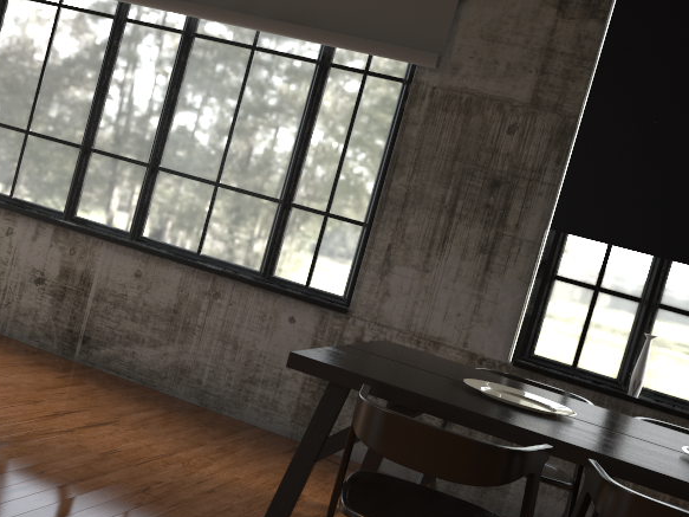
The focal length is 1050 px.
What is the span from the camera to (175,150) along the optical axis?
25.8ft

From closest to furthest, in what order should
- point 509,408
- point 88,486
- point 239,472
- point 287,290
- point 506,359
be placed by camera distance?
point 509,408 → point 88,486 → point 239,472 → point 506,359 → point 287,290

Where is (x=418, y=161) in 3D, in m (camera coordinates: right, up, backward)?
(0.50, 0.66, -7.21)

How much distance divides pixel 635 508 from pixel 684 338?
11.5 feet

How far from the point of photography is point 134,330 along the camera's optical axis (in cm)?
778

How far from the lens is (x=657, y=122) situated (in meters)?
6.80

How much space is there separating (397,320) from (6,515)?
3417 mm

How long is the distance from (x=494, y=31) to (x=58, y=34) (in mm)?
3453

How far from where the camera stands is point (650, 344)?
673cm

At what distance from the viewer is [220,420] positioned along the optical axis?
7329 millimetres

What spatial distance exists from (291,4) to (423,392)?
399 centimetres

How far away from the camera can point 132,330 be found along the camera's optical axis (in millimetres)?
7786

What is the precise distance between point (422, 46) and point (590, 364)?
7.85ft

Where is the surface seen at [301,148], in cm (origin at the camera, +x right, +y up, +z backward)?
(-31, 79, -754)

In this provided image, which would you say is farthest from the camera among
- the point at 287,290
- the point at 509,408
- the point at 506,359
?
the point at 287,290

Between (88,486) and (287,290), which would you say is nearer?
(88,486)

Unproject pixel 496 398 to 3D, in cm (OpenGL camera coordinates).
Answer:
(68, -63, -475)

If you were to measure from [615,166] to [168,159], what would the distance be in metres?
3.23

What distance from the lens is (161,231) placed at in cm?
786

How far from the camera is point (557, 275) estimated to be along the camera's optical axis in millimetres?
7018

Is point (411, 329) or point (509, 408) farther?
point (411, 329)

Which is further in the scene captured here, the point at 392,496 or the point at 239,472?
the point at 239,472

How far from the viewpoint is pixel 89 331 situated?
7.89m
